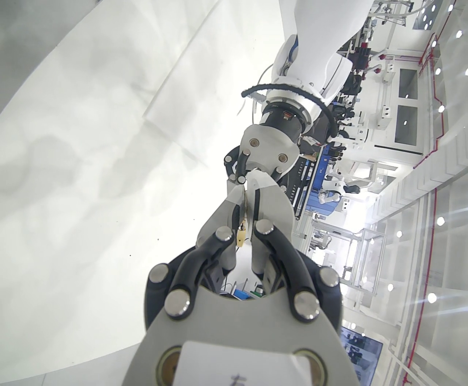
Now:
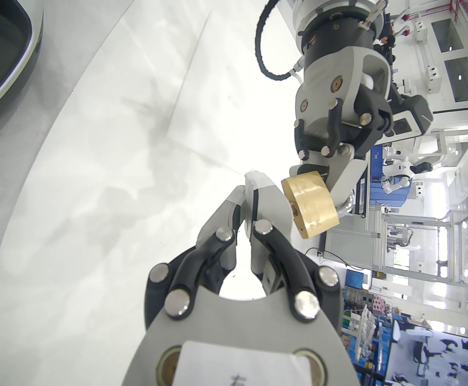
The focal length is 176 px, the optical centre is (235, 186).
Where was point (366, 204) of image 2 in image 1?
[303, 209]
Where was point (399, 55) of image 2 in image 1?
[365, 87]
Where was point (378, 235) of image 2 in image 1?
[305, 236]
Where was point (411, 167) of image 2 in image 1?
[344, 187]
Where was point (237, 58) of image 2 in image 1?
[233, 55]
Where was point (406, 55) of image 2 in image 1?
[370, 89]
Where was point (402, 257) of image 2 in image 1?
[318, 257]
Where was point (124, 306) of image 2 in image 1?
[74, 280]
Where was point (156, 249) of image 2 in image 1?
[115, 229]
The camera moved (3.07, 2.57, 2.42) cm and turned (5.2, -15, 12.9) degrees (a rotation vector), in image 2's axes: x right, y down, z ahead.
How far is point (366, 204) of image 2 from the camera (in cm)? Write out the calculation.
In image 1: (303, 209)
Lens distortion: small
With the camera's turn undone = (303, 209) rotated by (-5.2, 15, -12.9) degrees = (371, 206)
Parallax in x = 371 - 366 = 5 px, too small to triangulate
Depth: about 227.2 cm
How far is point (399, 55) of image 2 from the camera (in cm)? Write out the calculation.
In image 1: (365, 87)
Lens distortion: too large to triangulate
Depth: about 448.2 cm
